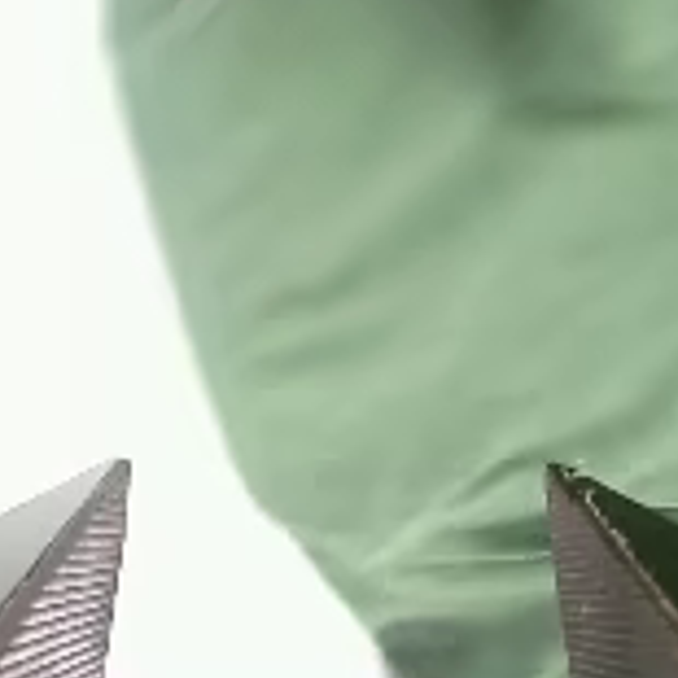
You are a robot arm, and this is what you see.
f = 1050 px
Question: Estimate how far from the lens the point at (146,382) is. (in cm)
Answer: The point at (146,382) sits about 24.7 cm away.

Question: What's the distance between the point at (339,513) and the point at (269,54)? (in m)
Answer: That's roughly 0.138 m.

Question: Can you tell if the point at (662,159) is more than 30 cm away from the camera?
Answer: no

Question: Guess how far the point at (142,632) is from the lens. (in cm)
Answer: About 30.5 cm from the camera.

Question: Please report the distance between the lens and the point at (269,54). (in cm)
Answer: Maybe 20.6 cm.

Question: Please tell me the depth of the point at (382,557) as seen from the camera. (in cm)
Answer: 31.3 cm from the camera.

